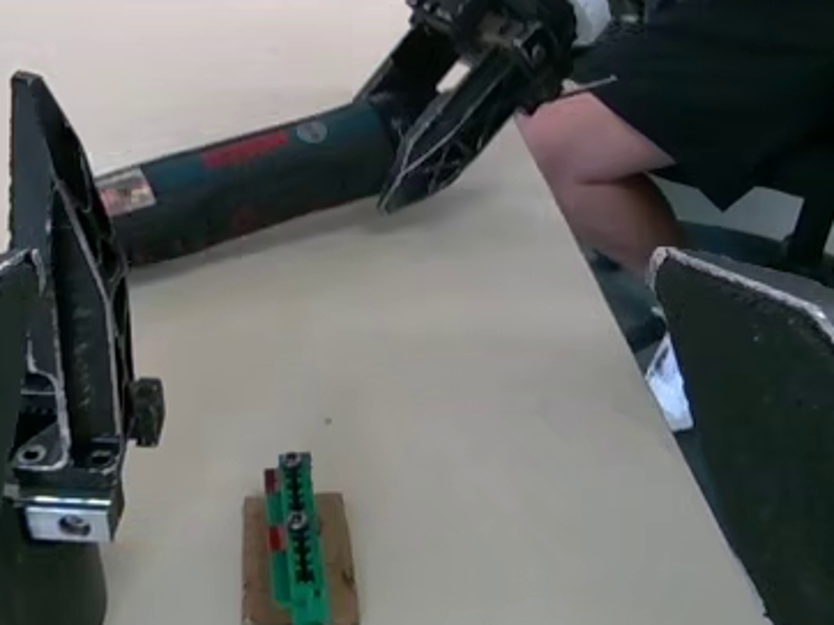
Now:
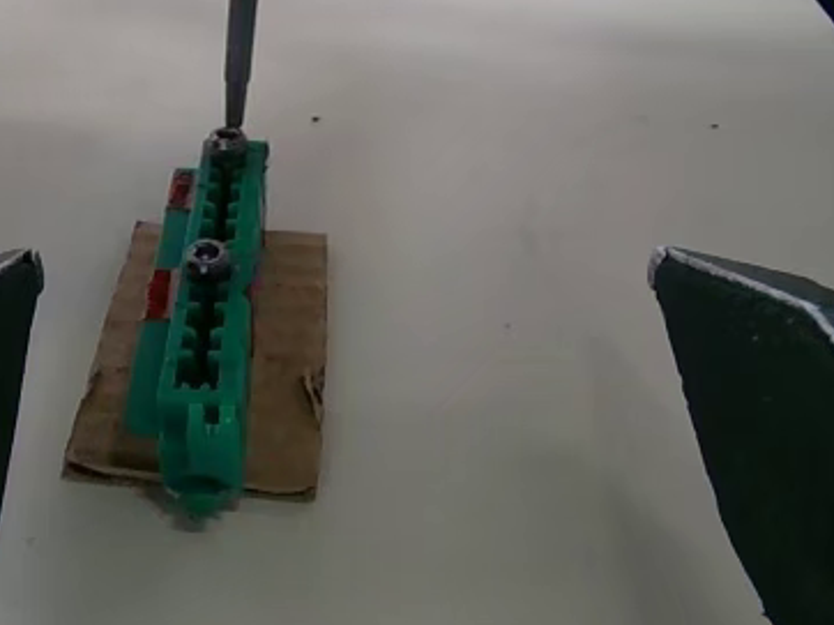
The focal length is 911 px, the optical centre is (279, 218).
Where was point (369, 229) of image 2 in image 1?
[369, 485]
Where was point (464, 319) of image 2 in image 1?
[421, 532]
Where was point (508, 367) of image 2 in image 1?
[444, 555]
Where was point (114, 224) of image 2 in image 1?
[236, 495]
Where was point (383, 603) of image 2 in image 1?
out of view
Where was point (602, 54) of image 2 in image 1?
[491, 356]
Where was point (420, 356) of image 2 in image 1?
[401, 554]
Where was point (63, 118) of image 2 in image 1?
[193, 431]
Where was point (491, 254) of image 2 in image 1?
[433, 494]
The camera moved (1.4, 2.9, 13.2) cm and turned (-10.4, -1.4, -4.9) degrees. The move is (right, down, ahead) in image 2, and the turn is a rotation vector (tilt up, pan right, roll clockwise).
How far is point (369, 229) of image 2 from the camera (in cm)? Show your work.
Same point in image 1: (369, 485)
Lens distortion: small
With the camera's turn undone = (369, 485) rotated by (10.4, 1.4, 4.9) degrees = (372, 321)
Shift in y = 321 − 229 = 92 px
Pixels from centre = 321 − 218 = 103 px
Depth = (focal length × move down − pixels from centre × move ahead) ÷ shift = (911 × 2.9 − 103 × 13.2) ÷ 92 = (2641.9 − 1359.6) ÷ 92 = 1282.3 ÷ 92 = 13.9 cm
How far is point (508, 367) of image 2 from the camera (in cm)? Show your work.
Same point in image 1: (444, 555)
Lens distortion: small
With the camera's turn undone = (444, 555) rotated by (10.4, 1.4, 4.9) degrees = (437, 391)
Shift in x = 437 − 508 = -71 px
Pixels from centre = 437 − 279 = 158 px
Depth = (focal length × move right − pixels from centre × move ahead) ÷ shift = (911 × 1.4 − 158 × 13.2) ÷ (-71) = (1275.4 − 2085.6) ÷ (-71) = -810.2 ÷ (-71) = 11.4 cm
